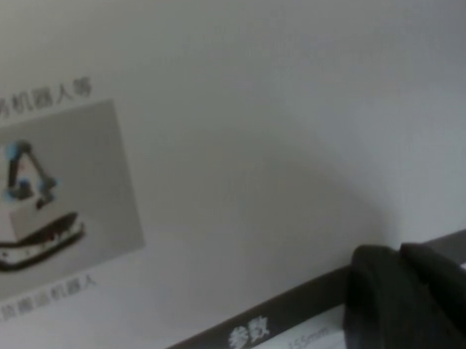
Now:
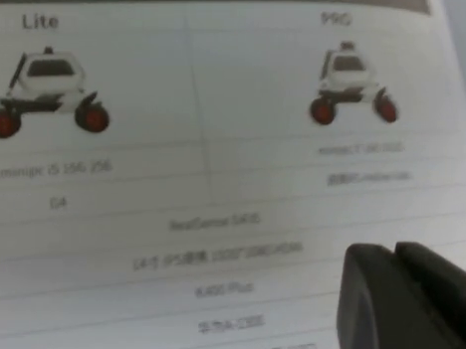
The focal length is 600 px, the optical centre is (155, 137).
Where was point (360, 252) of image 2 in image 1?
on the gripper
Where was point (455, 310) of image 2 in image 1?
on the gripper
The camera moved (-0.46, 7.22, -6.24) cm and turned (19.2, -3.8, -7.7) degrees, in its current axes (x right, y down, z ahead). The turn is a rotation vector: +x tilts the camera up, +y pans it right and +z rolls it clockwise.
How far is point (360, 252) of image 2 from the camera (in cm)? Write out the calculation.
In image 1: it moves with the camera, so can't triangulate
Estimated depth ≈ 10.7 cm
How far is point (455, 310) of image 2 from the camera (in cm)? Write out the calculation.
In image 1: it moves with the camera, so can't triangulate
Estimated depth ≈ 8.8 cm
